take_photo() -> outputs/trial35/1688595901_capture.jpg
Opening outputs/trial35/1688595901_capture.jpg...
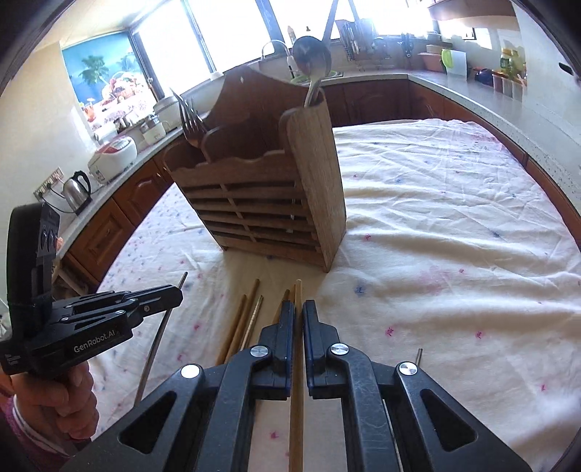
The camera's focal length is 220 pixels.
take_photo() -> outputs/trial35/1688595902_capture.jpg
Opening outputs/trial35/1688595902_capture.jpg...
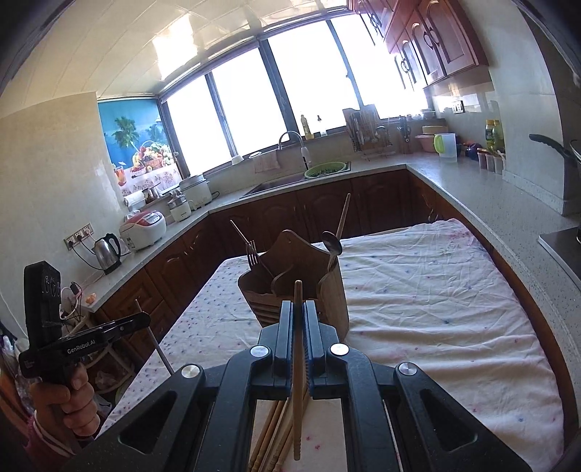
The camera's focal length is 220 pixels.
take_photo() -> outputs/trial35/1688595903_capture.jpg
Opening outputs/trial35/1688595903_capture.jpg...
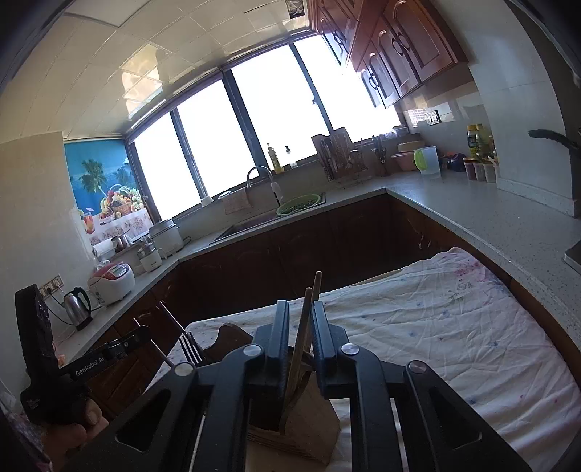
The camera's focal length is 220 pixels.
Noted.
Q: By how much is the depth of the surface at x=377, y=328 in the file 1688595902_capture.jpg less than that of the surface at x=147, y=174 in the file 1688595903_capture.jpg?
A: 1.663 m
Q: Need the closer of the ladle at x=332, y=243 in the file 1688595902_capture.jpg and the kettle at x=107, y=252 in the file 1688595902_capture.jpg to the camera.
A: the ladle
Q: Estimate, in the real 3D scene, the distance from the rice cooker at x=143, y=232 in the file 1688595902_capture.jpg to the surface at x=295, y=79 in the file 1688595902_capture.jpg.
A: 1.796 m
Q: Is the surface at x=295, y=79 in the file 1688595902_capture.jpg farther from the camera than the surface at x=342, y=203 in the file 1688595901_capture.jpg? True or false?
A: true
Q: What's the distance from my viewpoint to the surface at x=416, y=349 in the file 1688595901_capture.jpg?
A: 0.133 m
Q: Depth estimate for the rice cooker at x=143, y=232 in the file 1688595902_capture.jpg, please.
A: 1.157 m
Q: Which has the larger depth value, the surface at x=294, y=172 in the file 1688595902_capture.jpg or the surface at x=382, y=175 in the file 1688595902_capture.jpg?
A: the surface at x=294, y=172 in the file 1688595902_capture.jpg
